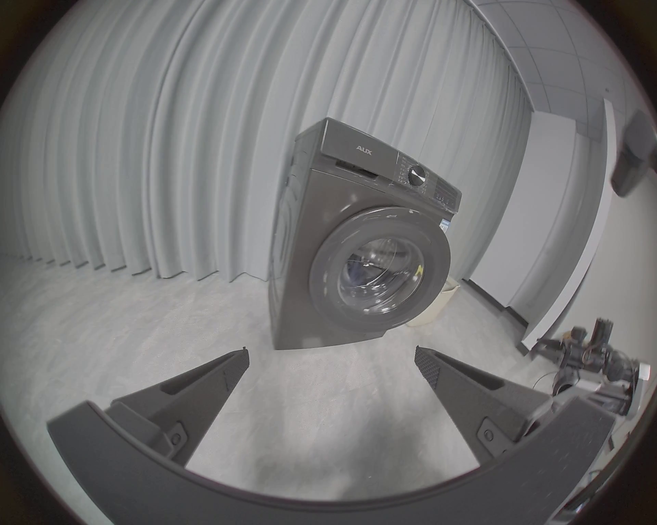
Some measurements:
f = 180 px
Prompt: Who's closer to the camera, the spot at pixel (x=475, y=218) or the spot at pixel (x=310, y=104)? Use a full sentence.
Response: In the depth comparison of the spot at pixel (x=475, y=218) and the spot at pixel (x=310, y=104), the closer one is the spot at pixel (x=310, y=104).

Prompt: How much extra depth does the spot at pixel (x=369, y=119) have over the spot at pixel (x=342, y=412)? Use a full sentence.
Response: The depth gap between the spot at pixel (x=342, y=412) and the farther spot at pixel (x=369, y=119) is 8.1 in.

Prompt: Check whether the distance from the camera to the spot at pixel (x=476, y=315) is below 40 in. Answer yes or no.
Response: No.

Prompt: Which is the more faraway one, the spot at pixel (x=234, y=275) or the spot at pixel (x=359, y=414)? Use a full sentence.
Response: Measured from the camera, the farther of the spot at pixel (x=234, y=275) and the spot at pixel (x=359, y=414) is the spot at pixel (x=234, y=275).

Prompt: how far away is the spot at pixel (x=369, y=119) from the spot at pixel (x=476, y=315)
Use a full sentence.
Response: The spot at pixel (x=369, y=119) lies at a distance from the spot at pixel (x=476, y=315) of about 79.6 in.

